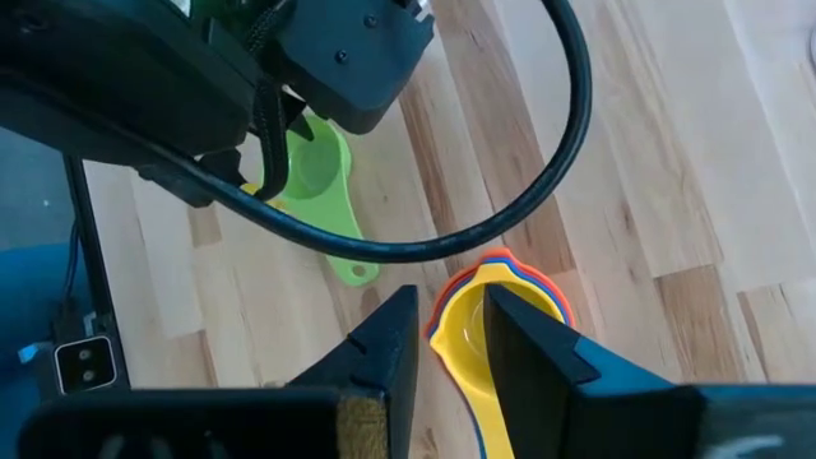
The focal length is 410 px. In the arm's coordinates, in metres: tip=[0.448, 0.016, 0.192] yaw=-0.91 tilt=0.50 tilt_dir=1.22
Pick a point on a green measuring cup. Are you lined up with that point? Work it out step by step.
Green measuring cup: pixel (315, 202)
Going straight down, the gripper lands at: (499, 277)
Error right in the picture ≈ -0.133 m
Error up in the picture ≈ 0.052 m
Picture right, in the arm's axes = (cos(yaw), sin(yaw)) = (cos(-0.91), sin(-0.91)) = (0.614, -0.790)
Picture up, in the arm's axes = (-sin(yaw), cos(yaw)) = (0.790, 0.614)
Move = error right * picture right + error up * picture up = -0.133 * (0.614, -0.790) + 0.052 * (0.790, 0.614) = (-0.041, 0.137) m
Target = tip + move = (0.448, 0.016) + (-0.041, 0.137) = (0.407, 0.153) m
Distance to move = sqrt((-0.041)^2 + 0.137^2) = 0.143 m
Lined up (within 0.02 m)? 0.143 >= 0.02, so no
